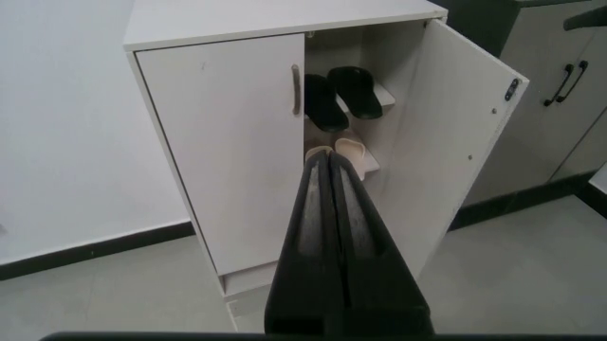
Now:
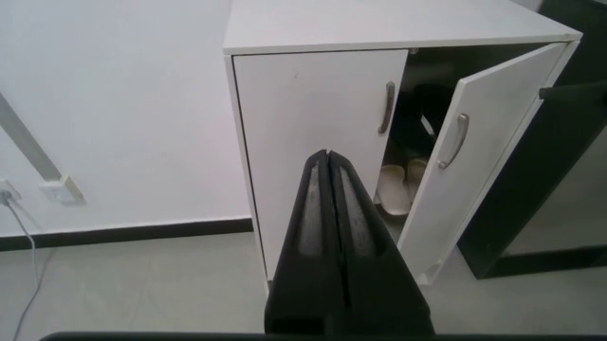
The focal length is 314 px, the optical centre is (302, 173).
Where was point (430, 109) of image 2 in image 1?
[342, 87]
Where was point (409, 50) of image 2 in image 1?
[305, 34]
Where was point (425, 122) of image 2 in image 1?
[339, 100]
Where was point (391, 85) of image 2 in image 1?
[295, 68]
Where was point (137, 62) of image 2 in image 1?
[42, 71]
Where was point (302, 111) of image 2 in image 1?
[216, 101]
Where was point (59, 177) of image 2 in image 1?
out of view
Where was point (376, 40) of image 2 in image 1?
[272, 27]
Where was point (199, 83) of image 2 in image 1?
[117, 88]
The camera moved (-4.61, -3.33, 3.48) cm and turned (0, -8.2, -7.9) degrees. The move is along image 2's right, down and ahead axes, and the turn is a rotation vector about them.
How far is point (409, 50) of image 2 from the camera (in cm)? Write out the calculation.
Match in image 1: (305, 34)
Lens distortion: small
Without the rotation = (305, 34) rotated by (0, 8.2, 7.9) degrees = (370, 37)
Shift in x = 370 - 409 = -39 px
Pixels from centre = 370 - 302 = 68 px
Depth = (focal length × move right - pixels from centre × move ahead) / shift = (314 × (-4.61) - 68 × 3.48) / (-39) = (-1447.54 - 236.64) / (-39) = -1684.18 / (-39) = 43.2 cm
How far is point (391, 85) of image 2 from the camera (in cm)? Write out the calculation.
Match in image 1: (295, 68)
Lens distortion: small
Without the rotation = (295, 68) rotated by (0, 8.2, 7.9) degrees = (355, 70)
Shift in x = 355 - 391 = -36 px
Pixels from centre = 355 - 302 = 53 px
Depth = (focal length × move right - pixels from centre × move ahead) / shift = (314 × (-4.61) - 53 × 3.48) / (-36) = (-1447.54 - 184.44) / (-36) = -1631.98 / (-36) = 45.3 cm
